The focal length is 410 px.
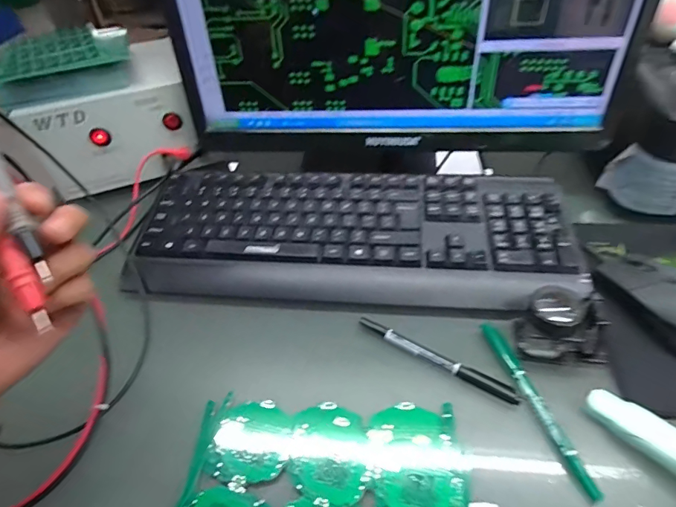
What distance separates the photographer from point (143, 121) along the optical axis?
1.576 ft

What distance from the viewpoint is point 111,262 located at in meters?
0.458

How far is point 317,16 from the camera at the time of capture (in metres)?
0.385

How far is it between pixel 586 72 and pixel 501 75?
77 millimetres

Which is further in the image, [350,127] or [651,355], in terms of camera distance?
[350,127]

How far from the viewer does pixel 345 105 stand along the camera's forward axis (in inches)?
17.15

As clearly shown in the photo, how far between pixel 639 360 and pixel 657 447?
8.8cm

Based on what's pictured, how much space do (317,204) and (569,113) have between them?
266 millimetres

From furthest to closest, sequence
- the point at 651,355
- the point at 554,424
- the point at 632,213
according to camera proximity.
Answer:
the point at 632,213 > the point at 651,355 > the point at 554,424

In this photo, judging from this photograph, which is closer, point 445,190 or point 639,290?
point 639,290

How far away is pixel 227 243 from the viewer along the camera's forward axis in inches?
16.23

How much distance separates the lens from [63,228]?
0.229 metres

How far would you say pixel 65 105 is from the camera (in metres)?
0.443

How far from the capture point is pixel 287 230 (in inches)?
16.48

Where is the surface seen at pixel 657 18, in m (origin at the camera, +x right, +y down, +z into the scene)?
(0.337, -0.248, 0.436)

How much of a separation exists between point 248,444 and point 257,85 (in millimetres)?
338

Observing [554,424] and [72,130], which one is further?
[72,130]

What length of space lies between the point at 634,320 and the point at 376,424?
0.799 feet

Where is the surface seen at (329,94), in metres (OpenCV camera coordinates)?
(-0.008, -0.164, 0.427)

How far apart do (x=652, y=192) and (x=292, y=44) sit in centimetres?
39.3

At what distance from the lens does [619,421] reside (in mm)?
293

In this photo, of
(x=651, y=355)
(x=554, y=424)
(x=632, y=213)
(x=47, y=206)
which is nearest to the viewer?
(x=47, y=206)

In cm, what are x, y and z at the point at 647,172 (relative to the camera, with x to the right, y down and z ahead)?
(31.2, -8.1, 41.7)
